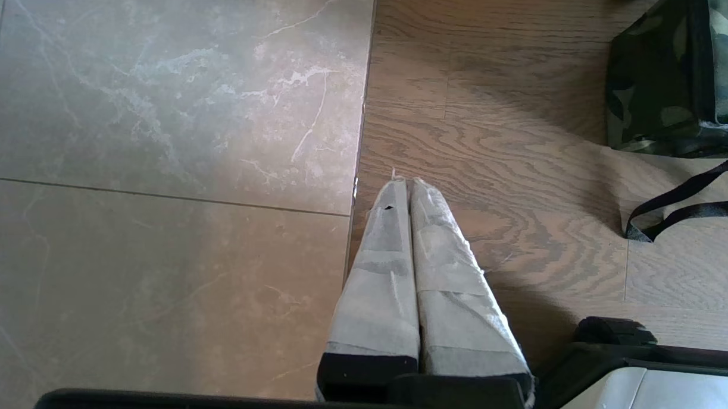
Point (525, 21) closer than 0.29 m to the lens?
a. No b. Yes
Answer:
a.
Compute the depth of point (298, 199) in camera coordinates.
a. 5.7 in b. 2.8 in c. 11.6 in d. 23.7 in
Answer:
d.
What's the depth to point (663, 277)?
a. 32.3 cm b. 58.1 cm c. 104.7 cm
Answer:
b.
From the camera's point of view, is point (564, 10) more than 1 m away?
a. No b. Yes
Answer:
a.
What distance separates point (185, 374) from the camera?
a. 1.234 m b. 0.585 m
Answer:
b.
